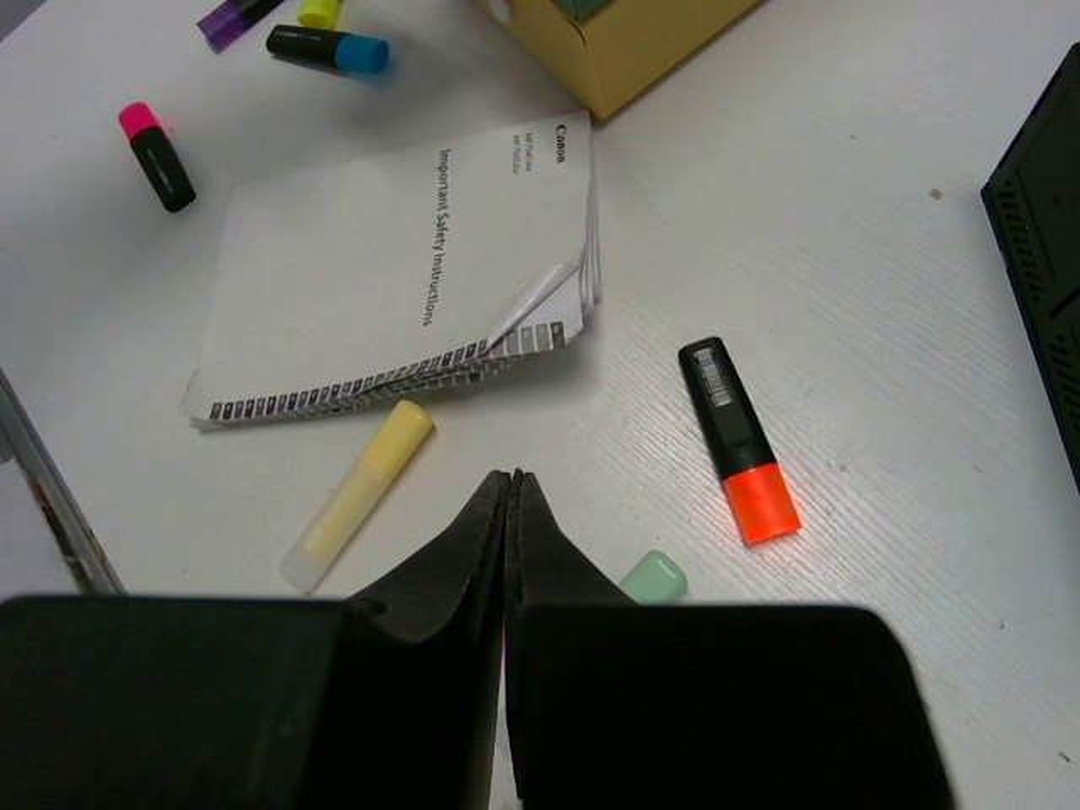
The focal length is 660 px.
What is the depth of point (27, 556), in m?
0.414
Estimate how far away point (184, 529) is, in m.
0.396
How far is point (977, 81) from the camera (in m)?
0.359
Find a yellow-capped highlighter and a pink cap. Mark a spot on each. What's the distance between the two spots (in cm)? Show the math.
Yellow-capped highlighter: pixel (407, 426), depth ≈ 36.2 cm
Pink cap: pixel (137, 117), depth ≈ 49.5 cm
Offset in the image plane ≈ 32.9 cm
Depth offset = 49.5 - 36.2 = 13.3 cm
Total distance = sqrt(offset in the image plane^2 + depth offset^2) = sqrt(32.9^2 + 13.3^2) = 35.5 cm
